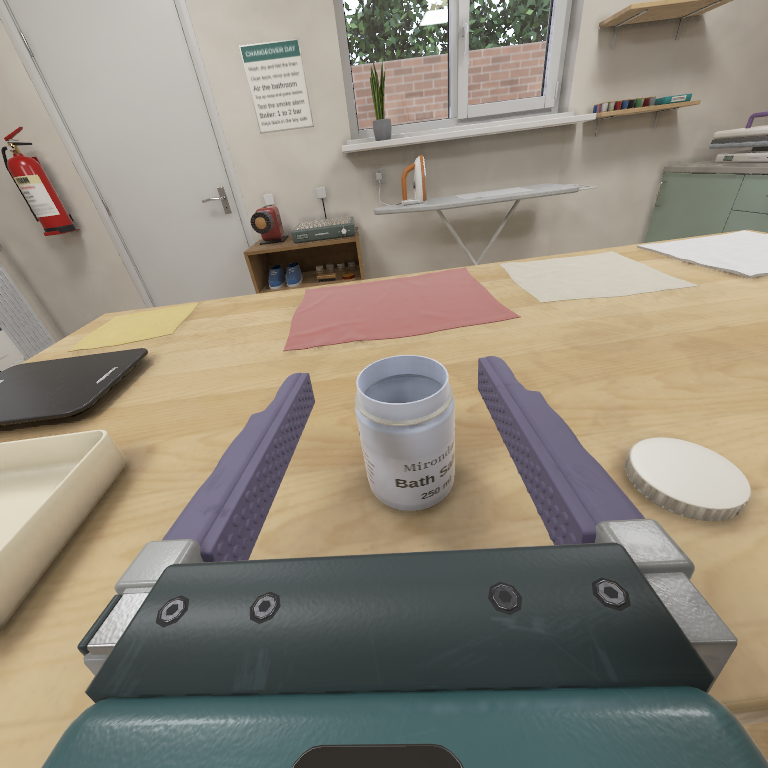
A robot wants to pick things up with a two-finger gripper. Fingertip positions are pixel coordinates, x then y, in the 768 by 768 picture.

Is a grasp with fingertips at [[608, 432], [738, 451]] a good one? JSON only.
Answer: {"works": false, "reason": "slips"}

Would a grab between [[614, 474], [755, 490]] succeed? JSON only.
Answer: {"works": true}

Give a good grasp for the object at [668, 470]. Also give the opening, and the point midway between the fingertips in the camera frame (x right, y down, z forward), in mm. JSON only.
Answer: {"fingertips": [[612, 450], [767, 517]], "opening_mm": 90, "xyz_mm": [217, 70, 251]}

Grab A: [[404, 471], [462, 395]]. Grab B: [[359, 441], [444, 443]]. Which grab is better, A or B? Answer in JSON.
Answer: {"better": "A", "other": "slips"}

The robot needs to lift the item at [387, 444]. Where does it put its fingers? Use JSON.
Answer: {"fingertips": [[346, 435], [468, 421]]}

